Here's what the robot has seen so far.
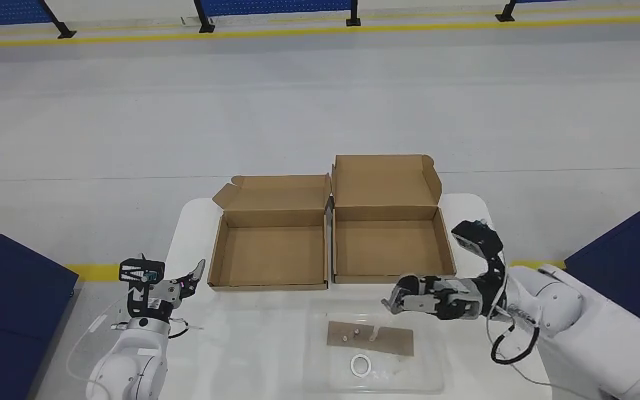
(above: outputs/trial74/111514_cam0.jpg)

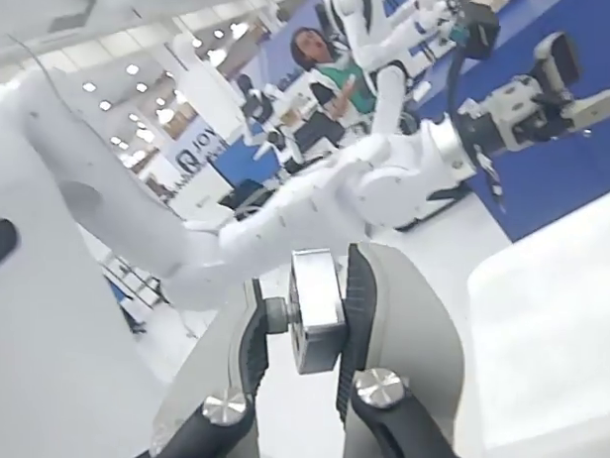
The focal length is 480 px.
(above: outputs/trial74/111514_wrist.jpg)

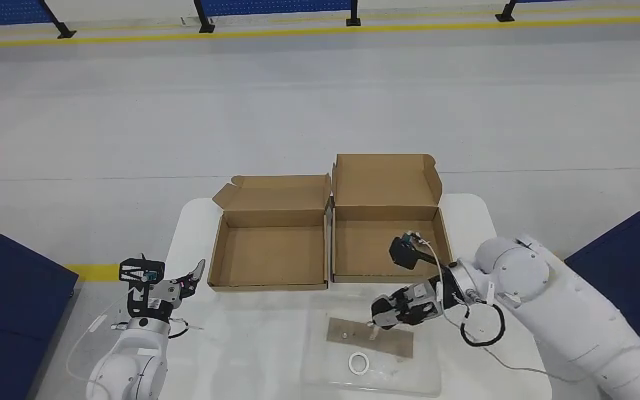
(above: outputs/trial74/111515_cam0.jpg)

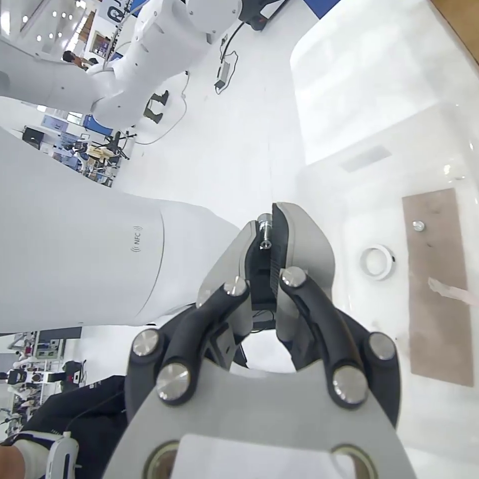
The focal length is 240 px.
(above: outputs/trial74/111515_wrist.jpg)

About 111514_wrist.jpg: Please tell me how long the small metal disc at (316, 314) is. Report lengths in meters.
0.033 metres.
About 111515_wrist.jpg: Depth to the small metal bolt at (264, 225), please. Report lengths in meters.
0.126 metres.
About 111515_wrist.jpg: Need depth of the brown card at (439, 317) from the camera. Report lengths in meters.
0.264 metres.
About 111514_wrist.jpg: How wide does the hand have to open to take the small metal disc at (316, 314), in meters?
0.013 metres.
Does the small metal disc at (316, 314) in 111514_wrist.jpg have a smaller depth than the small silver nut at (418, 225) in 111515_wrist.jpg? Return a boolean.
True
